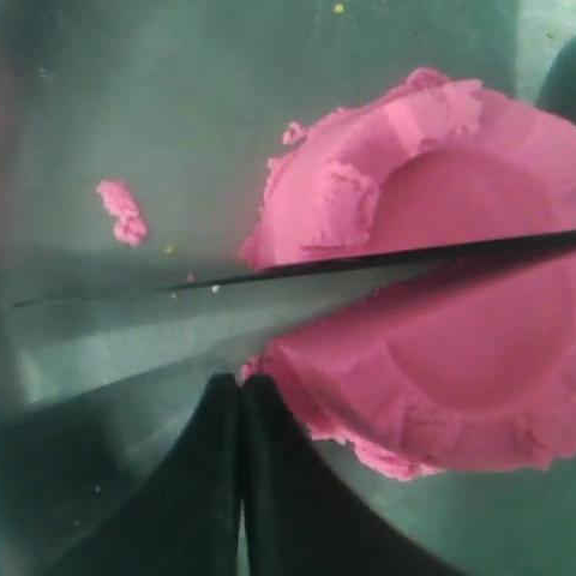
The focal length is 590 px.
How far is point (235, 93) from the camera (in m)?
0.132
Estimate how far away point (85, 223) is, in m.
0.125
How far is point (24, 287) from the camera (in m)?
0.119
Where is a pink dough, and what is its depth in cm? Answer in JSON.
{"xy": [119, 201], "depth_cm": 12.7}
